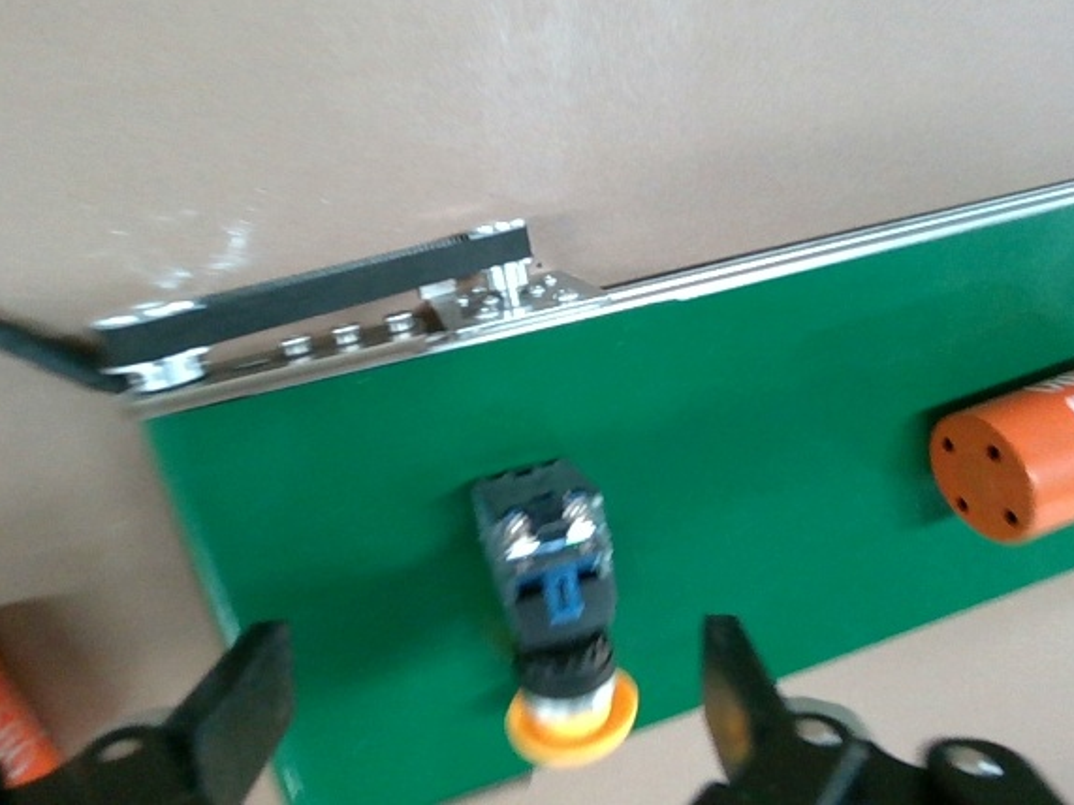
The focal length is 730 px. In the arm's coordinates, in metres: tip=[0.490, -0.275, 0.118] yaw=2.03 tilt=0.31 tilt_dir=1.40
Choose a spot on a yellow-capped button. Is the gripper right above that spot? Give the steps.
Yellow-capped button: at (552, 606)
Spot straight below the gripper: (463, 523)
Offset right in the picture ≈ 0.017 m
Offset up in the picture ≈ -0.008 m
Picture right, in the arm's axes = (cos(yaw), sin(yaw)) = (cos(2.03), sin(2.03)) = (-0.443, 0.896)
Picture up, in the arm's axes = (-sin(yaw), cos(yaw)) = (-0.896, -0.443)
Move = offset right × picture right + offset up × picture up = 0.017 × (-0.443, 0.896) + (-0.008) × (-0.896, -0.443) = (0.000, 0.019) m
Goal = tip + move = (0.490, -0.275) + (0.000, 0.019) = (0.490, -0.256) m
Length of the move = √(0.000² + 0.019²) = 0.019 m
Lined up (within 0.02 m)? 0.019 < 0.02, so yes
